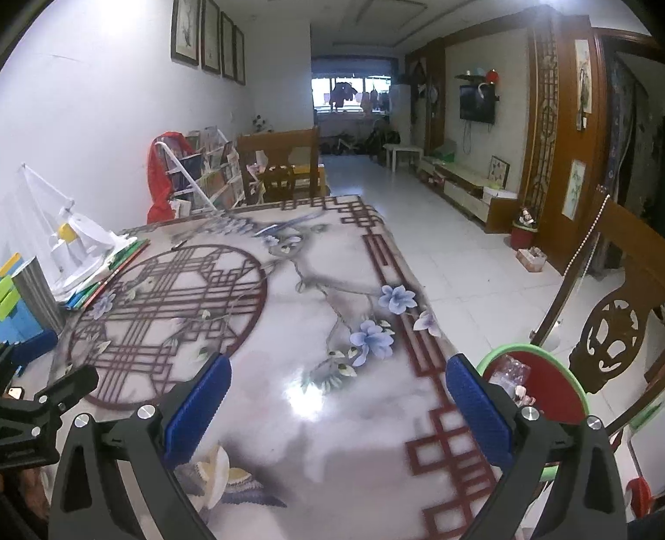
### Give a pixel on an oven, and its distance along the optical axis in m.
I can't see the oven here.

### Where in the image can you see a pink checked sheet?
I don't see the pink checked sheet anywhere in the frame.

